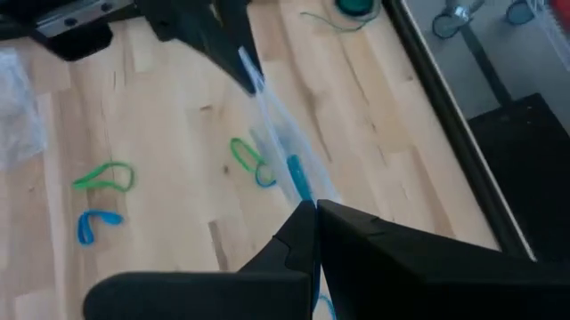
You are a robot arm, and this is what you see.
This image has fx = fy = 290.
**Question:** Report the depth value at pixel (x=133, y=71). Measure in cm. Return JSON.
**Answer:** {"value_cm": 40.7}

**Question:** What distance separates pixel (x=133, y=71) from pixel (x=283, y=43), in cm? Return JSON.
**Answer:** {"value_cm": 22.3}

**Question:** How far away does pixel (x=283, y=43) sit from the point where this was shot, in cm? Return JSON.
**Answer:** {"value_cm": 44.4}

